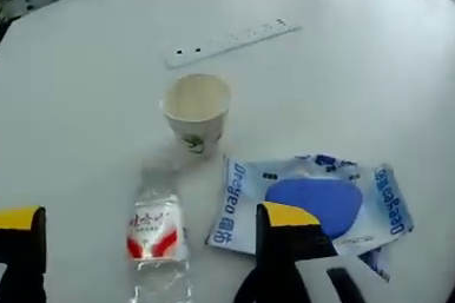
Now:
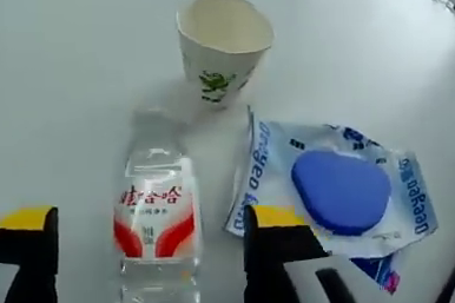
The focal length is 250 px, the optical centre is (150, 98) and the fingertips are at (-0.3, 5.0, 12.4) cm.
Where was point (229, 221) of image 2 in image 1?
[209, 237]
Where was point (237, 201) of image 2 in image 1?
[215, 223]
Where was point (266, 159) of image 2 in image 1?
[240, 191]
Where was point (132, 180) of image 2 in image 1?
[136, 211]
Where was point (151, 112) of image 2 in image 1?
[153, 164]
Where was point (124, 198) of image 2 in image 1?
[132, 223]
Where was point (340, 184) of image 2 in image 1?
[310, 202]
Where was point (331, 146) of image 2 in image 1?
[303, 173]
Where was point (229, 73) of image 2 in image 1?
[202, 134]
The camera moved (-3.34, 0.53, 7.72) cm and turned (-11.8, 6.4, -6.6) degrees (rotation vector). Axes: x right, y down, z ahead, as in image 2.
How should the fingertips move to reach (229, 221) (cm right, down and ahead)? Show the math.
Same point in image 1: (209, 237)
Lens distortion: noticeable, but triangulation still works here
With the camera's turn undone = (209, 237) rotated by (11.8, -6.4, 6.6) degrees = (165, 178)
Shift in x = 165 - 229 = -64 px
Pixels from centre = 165 - 150 = 15 px
Depth = (focal length * move right - pixels from centre * move ahead) / shift = (250 * (-3.34) - 15 * 7.72) / (-64) = (-835 - 115.8) / (-64) = -950.8 / (-64) = 14.9 cm
Right of the camera ~ 5.3 cm
Down from the camera ~ 8.3 cm
From the fingertips = (right, down, depth) - fingertips = (5.3, 8.3, 14.9) - (-0.3, 5.0, 12.4) = (5.6, 3.3, 2.5) cm
Would closing now pinch that exact spot? no
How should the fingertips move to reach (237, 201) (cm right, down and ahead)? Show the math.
Same point in image 1: (215, 223)
Lens distortion: noticeable, but triangulation still works here
With the camera's turn undone = (215, 223) rotated by (11.8, -6.4, 6.6) degrees = (172, 167)
Shift in x = 172 - 237 = -65 px
Pixels from centre = 172 - 150 = 22 px
Depth = (focal length * move right - pixels from centre * move ahead) / shift = (250 * (-3.34) - 22 * 7.72) / (-65) = (-835 - 169.84) / (-65) = -1004.84 / (-65) = 15.5 cm
Right of the camera ~ 6.0 cm
Down from the camera ~ 7.0 cm
From the fingertips = (right, down, depth) - fingertips = (6.0, 7.0, 15.5) - (-0.3, 5.0, 12.4) = (6.3, 2.0, 3.1) cm
Would closing now pinch that exact spot? no
